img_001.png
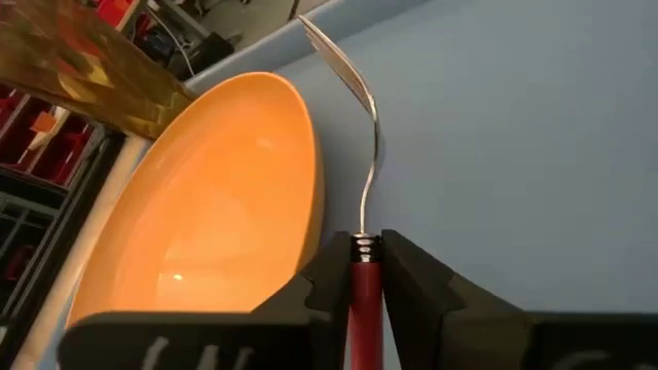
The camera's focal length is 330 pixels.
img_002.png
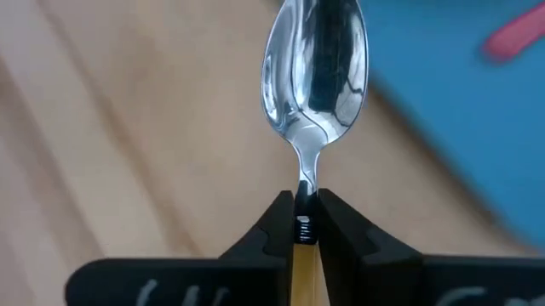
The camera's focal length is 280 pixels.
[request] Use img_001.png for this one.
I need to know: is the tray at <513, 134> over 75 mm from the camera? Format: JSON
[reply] {"result": true}
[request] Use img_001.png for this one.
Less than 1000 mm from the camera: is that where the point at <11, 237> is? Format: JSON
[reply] {"result": false}
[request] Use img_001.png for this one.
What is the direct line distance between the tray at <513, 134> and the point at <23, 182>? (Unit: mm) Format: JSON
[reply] {"result_mm": 3494}
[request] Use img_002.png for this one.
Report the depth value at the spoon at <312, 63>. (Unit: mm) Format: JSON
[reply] {"result_mm": 93}
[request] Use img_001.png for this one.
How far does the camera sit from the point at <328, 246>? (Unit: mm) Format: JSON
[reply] {"result_mm": 92}
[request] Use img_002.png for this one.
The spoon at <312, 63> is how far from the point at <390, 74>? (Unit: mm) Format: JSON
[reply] {"result_mm": 94}
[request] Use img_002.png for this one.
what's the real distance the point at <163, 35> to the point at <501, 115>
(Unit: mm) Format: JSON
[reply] {"result_mm": 213}
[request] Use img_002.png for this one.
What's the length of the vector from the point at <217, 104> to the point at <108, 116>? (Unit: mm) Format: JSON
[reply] {"result_mm": 70}
